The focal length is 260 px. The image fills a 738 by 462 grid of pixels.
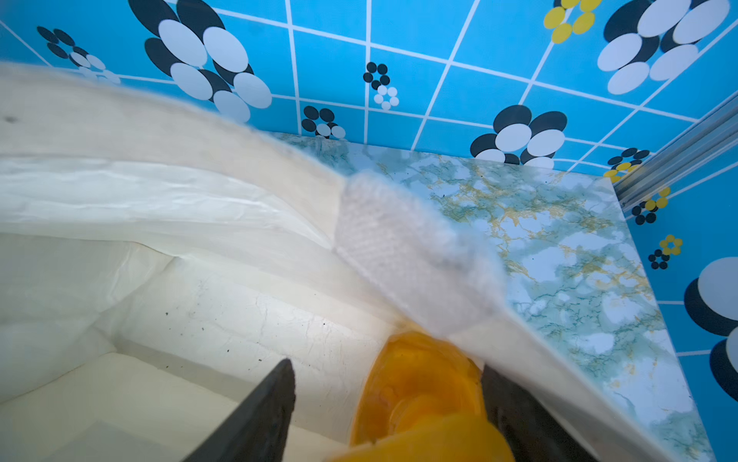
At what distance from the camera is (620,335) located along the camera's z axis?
0.363 metres

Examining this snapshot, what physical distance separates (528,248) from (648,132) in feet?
0.857

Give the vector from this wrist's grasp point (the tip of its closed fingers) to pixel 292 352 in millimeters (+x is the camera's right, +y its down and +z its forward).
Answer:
(-107, 87, 206)

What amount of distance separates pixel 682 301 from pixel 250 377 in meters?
0.636

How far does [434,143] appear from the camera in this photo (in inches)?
18.49

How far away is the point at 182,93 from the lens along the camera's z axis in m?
0.411

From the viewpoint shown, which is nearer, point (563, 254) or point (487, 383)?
point (487, 383)

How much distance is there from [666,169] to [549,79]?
0.273 metres

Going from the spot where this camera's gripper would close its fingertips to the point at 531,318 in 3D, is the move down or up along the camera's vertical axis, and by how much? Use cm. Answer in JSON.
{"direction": "down", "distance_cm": 6.9}

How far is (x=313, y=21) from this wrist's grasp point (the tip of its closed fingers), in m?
0.379

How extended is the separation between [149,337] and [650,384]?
0.617 metres

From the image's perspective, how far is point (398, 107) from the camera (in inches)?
16.41

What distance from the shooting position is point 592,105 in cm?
38.7

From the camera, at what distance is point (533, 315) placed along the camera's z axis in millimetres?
362

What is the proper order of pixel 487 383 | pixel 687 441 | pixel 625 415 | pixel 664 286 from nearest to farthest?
pixel 625 415
pixel 487 383
pixel 687 441
pixel 664 286

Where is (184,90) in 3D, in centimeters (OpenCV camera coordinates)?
(-31.6, -20.0, 40.7)

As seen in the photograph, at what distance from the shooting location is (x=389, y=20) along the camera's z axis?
0.318 meters

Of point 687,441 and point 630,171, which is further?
point 630,171

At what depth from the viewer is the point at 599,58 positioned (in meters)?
0.332

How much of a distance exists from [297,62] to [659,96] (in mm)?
516

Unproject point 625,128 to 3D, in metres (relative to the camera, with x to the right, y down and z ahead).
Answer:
(0.389, -0.146, 0.414)

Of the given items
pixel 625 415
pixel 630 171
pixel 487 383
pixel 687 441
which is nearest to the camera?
pixel 625 415

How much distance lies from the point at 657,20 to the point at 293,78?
1.503 feet

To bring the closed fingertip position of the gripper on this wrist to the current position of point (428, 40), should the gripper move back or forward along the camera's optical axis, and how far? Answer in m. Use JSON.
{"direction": "forward", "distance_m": 0.238}

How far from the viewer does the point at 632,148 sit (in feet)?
1.449

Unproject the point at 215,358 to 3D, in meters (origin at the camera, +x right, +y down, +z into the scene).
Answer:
(-0.189, 0.138, 0.288)

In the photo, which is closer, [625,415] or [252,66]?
[625,415]
